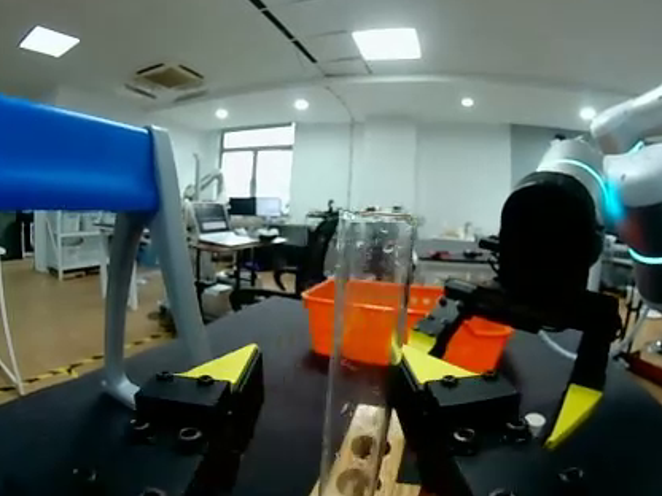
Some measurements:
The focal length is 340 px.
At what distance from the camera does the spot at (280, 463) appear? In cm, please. about 24.1 centimeters
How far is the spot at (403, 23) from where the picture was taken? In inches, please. about 94.6 inches
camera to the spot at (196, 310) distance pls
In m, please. about 0.249 meters
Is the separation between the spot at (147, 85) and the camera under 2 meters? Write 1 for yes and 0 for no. 0
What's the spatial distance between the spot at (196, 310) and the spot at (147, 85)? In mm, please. about 4697 millimeters
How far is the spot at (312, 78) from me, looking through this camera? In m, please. about 3.778 meters
